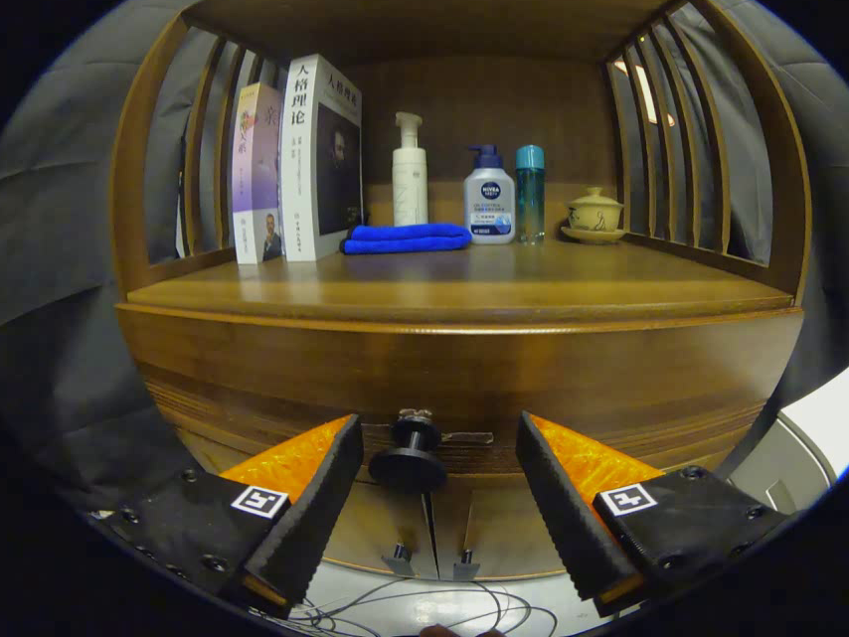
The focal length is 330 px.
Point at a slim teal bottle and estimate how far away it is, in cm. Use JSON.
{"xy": [531, 231], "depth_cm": 38.7}
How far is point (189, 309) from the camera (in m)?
0.15
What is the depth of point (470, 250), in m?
0.33
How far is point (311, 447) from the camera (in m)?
0.10
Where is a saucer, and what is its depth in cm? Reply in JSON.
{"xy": [589, 236], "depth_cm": 37.3}
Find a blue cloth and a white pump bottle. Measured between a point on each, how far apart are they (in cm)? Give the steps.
Blue cloth: pixel (417, 238), depth ≈ 33.6 cm
White pump bottle: pixel (408, 156), depth ≈ 36.7 cm
Gap across the image ≈ 12.7 cm
Depth gap = 36.7 − 33.6 = 3.1 cm
Distance = √(gap across the image² + depth gap²) = √(12.7² + 3.1²) = 13.1 cm
